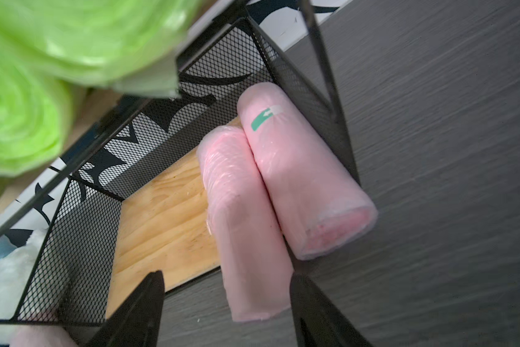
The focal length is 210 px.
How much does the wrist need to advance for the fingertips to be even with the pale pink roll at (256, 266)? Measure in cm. about 2.1 cm
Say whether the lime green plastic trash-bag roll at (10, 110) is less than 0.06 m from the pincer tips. no
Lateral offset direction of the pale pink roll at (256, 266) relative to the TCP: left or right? right
